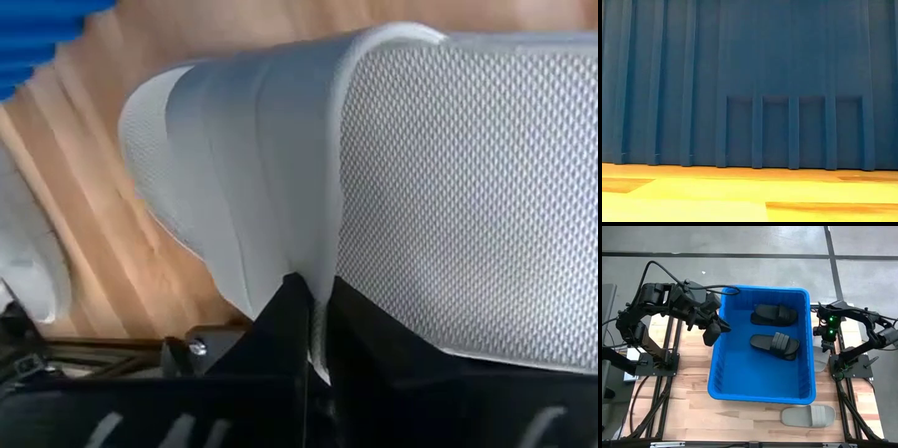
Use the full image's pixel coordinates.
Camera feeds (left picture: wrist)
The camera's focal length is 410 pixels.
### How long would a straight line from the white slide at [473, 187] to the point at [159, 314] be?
around 22.8 centimetres

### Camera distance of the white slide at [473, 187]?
around 10.9 centimetres

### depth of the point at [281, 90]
around 10.6 centimetres

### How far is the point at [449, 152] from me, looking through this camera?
around 10.8 centimetres

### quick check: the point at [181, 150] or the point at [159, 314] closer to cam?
the point at [181, 150]

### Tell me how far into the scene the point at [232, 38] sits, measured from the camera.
around 15.5 centimetres

